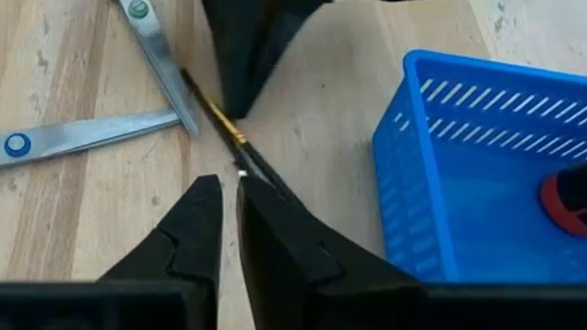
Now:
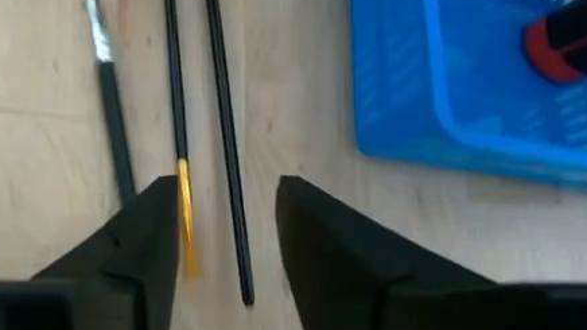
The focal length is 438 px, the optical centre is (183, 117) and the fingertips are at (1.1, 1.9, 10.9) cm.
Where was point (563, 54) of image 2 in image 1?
[578, 215]
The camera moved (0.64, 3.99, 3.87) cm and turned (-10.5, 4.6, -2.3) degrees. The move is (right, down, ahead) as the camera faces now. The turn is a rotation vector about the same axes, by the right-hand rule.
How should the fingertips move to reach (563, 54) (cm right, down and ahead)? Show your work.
In image 1: (578, 215)
Lens distortion: small
With the camera's turn undone = (578, 215) rotated by (10.5, -4.6, 2.3) degrees = (507, 143)
Parallax in y = 143 - 54 = 89 px
Pixels from centre = 143 - 117 = 26 px
Depth = (focal length * move down - pixels from centre * move ahead) / parallax = (438 * 3.99 - 26 * 3.87) / 89 = (1747.62 - 100.62) / 89 = 1647 / 89 = 18.5 cm
Right of the camera: about 16.3 cm
Down from the camera: about -2.7 cm
From the fingertips = (right, down, depth) - fingertips = (16.3, -2.7, 18.5) - (1.1, 1.9, 10.9) = (15.2, -4.6, 7.6) cm
Would the fingertips close on that exact spot? no
